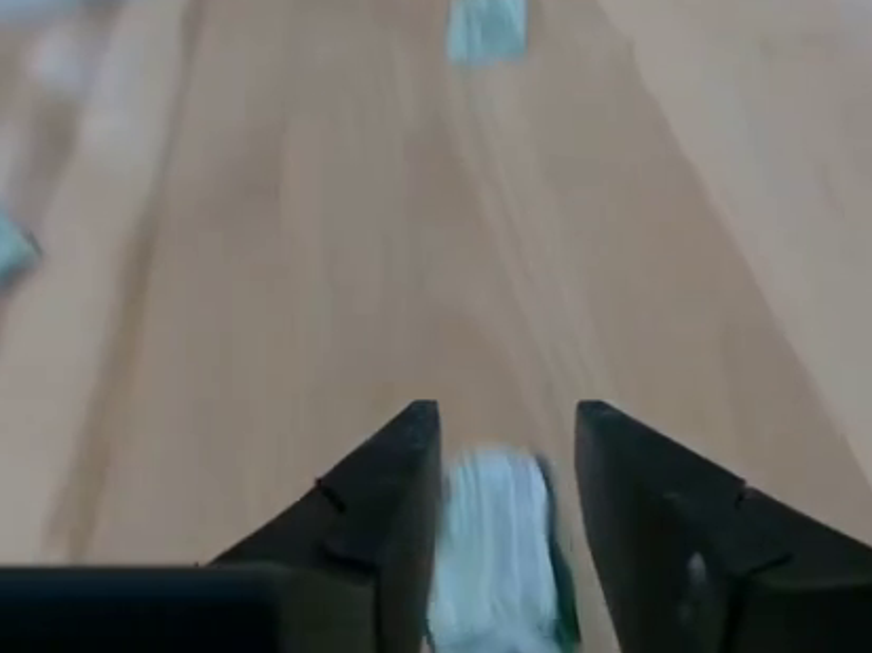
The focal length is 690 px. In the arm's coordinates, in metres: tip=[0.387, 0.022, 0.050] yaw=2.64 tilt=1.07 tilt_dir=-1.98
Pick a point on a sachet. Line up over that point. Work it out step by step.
Sachet: pixel (497, 563)
Going straight down, the gripper lands at: (530, 561)
Error right in the image ≈ -0.007 m
Error up in the image ≈ 0.001 m
Image right, in the arm's axes = (cos(yaw), sin(yaw)) = (cos(2.64), sin(2.64)) = (-0.877, 0.481)
Image up, in the arm's axes = (-sin(yaw), cos(yaw)) = (-0.481, -0.877)
Move = error right * image right + error up * image up = -0.007 * (-0.877, 0.481) + 0.001 * (-0.481, -0.877) = (0.006, -0.004) m
New position = tip + move = (0.387, 0.022) + (0.006, -0.004) = (0.393, 0.018) m
Distance to move = sqrt(0.006^2 + (-0.004)^2) = 0.007 m
Lined up before the move (within 0.02 m)? 0.007 < 0.02, so yes
